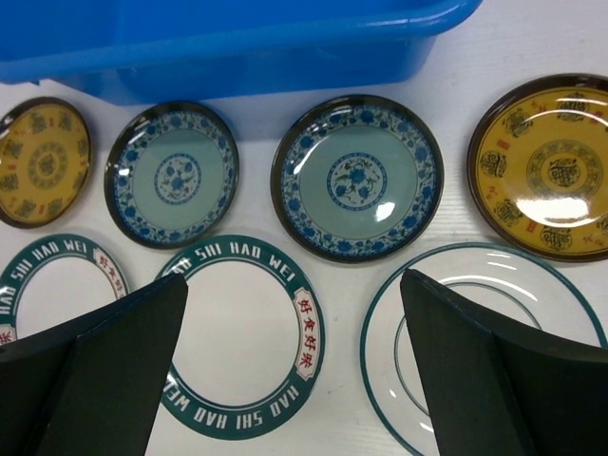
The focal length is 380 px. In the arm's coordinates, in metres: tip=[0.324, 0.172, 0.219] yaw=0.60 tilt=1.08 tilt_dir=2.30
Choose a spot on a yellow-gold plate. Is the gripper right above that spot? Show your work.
Yellow-gold plate: at (45, 140)
Going straight down, the gripper lands at: (353, 291)
Offset right in the image ≈ -0.346 m
Offset up in the image ≈ 0.178 m
Image right, in the arm's axes = (cos(yaw), sin(yaw)) = (cos(0.60), sin(0.60)) = (0.825, 0.565)
Image up, in the arm's axes = (-sin(yaw), cos(yaw)) = (-0.565, 0.825)
Move = offset right × image right + offset up × image up = -0.346 × (0.825, 0.565) + 0.178 × (-0.565, 0.825) = (-0.386, -0.049) m
Goal = tip + move = (0.324, 0.172) + (-0.386, -0.049) = (-0.062, 0.123) m
Length of the move = √((-0.386)² + (-0.049)²) = 0.389 m
Lined up (within 0.02 m)? 0.389 ≥ 0.02, so no
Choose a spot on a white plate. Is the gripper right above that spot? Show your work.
White plate: at (62, 277)
Going straight down, the gripper lands at: (353, 291)
Offset right in the image ≈ -0.315 m
Offset up in the image ≈ 0.020 m
Image right, in the arm's axes = (cos(yaw), sin(yaw)) = (cos(0.60), sin(0.60)) = (0.825, 0.565)
Image up, in the arm's axes = (-sin(yaw), cos(yaw)) = (-0.565, 0.825)
Move = offset right × image right + offset up × image up = -0.315 × (0.825, 0.565) + 0.020 × (-0.565, 0.825) = (-0.271, -0.161) m
Goal = tip + move = (0.324, 0.172) + (-0.271, -0.161) = (0.053, 0.011) m
Length of the move = √((-0.271)² + (-0.161)²) = 0.315 m
Lined up (within 0.02 m)? 0.315 ≥ 0.02, so no
